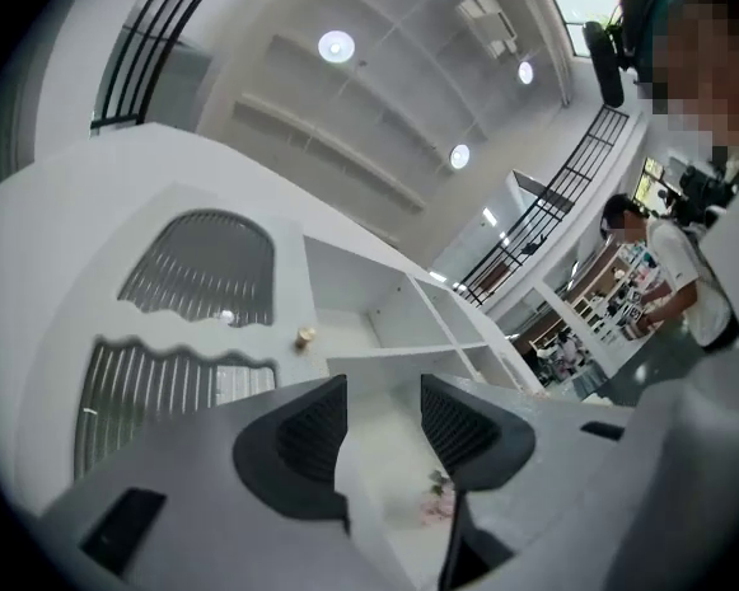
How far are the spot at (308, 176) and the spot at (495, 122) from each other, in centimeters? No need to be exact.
Roughly 525 centimeters.
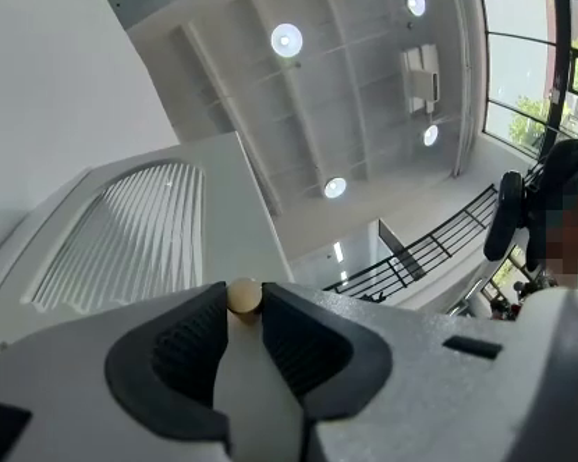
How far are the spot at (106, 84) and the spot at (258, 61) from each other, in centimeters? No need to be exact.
Roughly 368 centimeters.
